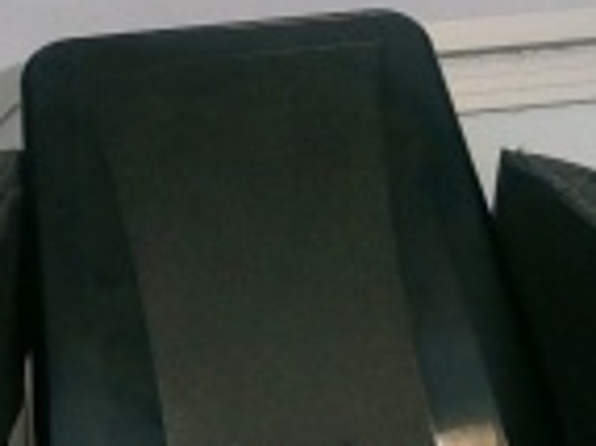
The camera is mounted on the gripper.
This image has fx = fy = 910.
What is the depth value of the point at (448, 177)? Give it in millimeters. 91 millimeters
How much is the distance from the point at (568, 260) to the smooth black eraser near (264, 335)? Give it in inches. 1.1 inches
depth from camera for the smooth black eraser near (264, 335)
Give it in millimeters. 80 millimeters
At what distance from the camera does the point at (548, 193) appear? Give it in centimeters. 8.9 centimeters
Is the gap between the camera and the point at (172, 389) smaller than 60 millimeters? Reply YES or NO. NO
